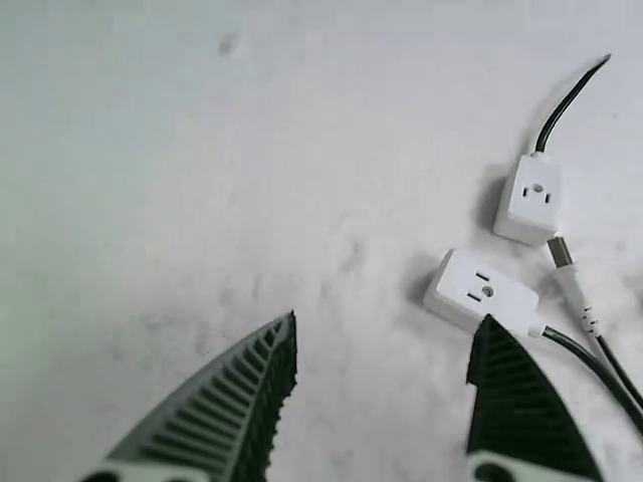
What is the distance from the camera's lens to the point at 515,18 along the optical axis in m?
0.352

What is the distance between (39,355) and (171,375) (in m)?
0.067

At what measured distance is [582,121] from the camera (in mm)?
303

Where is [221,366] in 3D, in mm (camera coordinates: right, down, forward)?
(-22, 28, 102)

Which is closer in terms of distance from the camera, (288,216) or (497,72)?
(288,216)

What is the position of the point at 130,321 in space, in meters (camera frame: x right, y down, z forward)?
(-0.098, 0.041, 0.233)

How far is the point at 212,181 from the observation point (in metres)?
0.276

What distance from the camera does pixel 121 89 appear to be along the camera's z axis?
12.27 inches

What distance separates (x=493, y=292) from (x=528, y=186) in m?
0.070

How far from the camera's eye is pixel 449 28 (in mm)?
345

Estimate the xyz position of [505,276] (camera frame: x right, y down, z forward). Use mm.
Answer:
(92, 17, 227)

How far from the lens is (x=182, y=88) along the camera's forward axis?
31.3cm

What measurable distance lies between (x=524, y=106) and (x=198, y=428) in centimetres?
30.1

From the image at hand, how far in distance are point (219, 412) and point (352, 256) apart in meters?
0.168

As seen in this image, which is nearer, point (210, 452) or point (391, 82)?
point (210, 452)

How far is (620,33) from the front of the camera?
34.6cm

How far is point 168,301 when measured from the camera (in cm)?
23.9

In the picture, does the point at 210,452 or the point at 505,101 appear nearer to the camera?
the point at 210,452

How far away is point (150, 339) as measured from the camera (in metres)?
0.229

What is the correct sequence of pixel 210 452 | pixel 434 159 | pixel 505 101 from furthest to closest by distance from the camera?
1. pixel 505 101
2. pixel 434 159
3. pixel 210 452

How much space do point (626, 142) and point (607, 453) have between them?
196 millimetres

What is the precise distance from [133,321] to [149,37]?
0.724 feet

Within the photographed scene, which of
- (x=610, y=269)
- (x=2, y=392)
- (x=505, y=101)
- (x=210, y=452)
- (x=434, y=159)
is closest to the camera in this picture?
(x=210, y=452)
